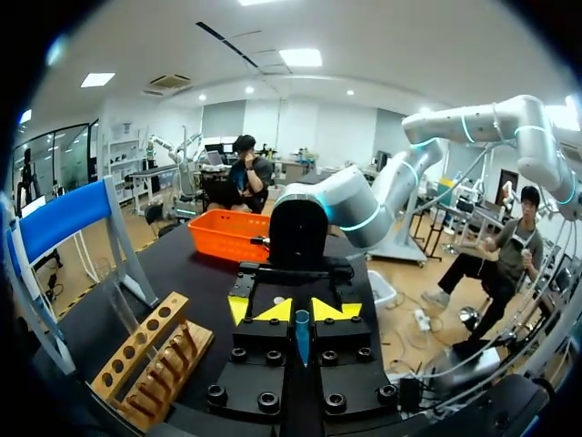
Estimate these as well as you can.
How far does the camera sit from the spot at (346, 221)?
1) 0.6 meters
2) 0.4 meters
Answer: 2)
depth from camera for the spot at (380, 84)
1) 2.7 meters
2) 1.0 meters
3) 1.6 meters
Answer: 1)
Distance from camera: which is greater, the spot at (215, 108) or the spot at (400, 315)?
1) the spot at (215, 108)
2) the spot at (400, 315)
Answer: 1)
What depth does the camera see the spot at (355, 157) at?
1) 1.1 meters
2) 4.8 meters
3) 2.3 meters
Answer: 2)
Give me the depth of the spot at (363, 110).
1) 2.4 meters
2) 4.2 meters
Answer: 2)
How far is the spot at (155, 189) from where the picture was taken?
1) 2.1 meters
2) 3.9 meters
3) 7.2 meters
Answer: 2)
